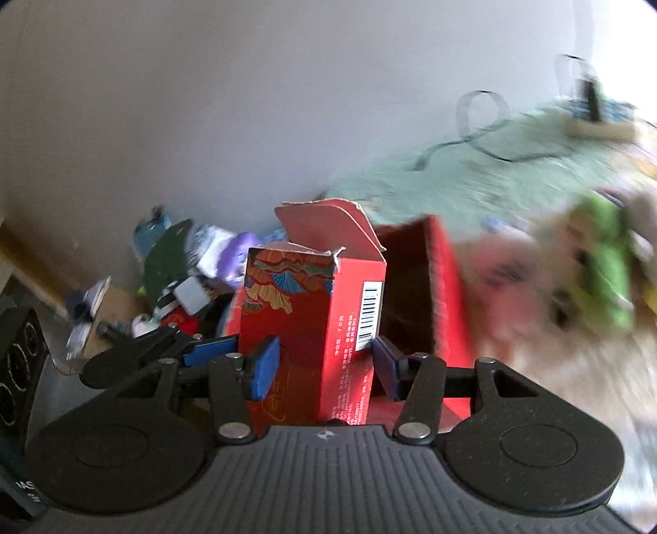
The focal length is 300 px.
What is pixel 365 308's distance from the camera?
0.131 meters

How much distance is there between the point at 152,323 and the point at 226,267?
0.349 meters

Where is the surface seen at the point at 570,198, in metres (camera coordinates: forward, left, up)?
(0.325, -0.345, 0.098)

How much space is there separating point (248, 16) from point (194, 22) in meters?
0.133

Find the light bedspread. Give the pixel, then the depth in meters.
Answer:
(534, 370), 0.250 meters

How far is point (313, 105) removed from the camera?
594 millimetres

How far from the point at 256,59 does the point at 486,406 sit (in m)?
0.684

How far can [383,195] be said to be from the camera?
603 millimetres

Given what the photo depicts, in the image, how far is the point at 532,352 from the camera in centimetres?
26.2

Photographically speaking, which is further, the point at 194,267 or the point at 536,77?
the point at 194,267

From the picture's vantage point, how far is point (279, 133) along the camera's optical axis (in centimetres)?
66.5

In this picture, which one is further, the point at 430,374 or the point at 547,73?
the point at 547,73

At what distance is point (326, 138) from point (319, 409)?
640 mm

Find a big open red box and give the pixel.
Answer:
(431, 304)

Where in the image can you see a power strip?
[596, 127]

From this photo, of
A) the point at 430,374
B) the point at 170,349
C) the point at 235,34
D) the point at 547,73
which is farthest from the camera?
the point at 235,34

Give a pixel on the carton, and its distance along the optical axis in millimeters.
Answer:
(312, 329), 122 millimeters

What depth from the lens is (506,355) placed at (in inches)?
11.10

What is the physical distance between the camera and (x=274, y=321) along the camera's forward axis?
0.135 m

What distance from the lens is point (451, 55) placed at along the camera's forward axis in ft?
1.446

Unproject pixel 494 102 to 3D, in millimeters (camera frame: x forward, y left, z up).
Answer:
(487, -337, 332)
